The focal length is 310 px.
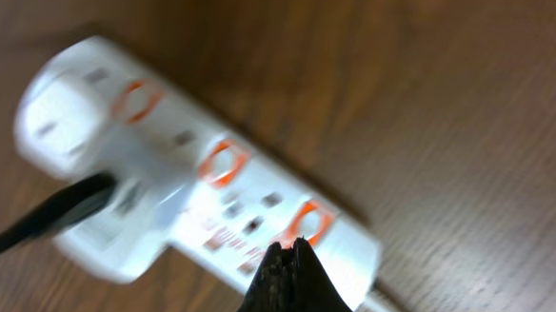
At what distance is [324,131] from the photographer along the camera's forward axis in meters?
0.173

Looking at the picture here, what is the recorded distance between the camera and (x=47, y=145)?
6.33 inches

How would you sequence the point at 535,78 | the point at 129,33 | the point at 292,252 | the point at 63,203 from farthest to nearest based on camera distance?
the point at 129,33, the point at 535,78, the point at 63,203, the point at 292,252

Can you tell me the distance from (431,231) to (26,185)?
0.256 metres

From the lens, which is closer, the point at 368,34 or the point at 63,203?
the point at 63,203

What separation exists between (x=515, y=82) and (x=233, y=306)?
20.7 centimetres

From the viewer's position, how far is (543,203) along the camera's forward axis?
0.165m

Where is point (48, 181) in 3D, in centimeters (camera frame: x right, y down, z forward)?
(-14.9, 1.6, 19.9)

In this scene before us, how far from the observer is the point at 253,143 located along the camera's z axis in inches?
7.02

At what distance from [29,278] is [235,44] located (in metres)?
0.217

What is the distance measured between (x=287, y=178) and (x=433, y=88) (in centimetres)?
9.0

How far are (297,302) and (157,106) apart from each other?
0.130 m

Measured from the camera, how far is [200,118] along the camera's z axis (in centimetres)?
16.1

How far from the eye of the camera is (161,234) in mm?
140

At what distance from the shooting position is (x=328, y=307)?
5.9 cm

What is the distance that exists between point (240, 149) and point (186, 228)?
0.171 feet

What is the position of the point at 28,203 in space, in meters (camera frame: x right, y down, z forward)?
(-0.167, 0.031, 0.205)

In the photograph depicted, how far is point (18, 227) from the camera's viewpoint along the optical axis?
0.097 metres

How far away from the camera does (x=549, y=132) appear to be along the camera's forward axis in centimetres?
15.8

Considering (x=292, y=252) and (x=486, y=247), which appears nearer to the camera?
(x=292, y=252)

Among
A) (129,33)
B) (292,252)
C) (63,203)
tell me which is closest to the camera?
(292,252)

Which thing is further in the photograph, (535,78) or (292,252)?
(535,78)

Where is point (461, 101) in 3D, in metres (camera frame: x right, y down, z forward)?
(0.096, -0.029, 0.161)
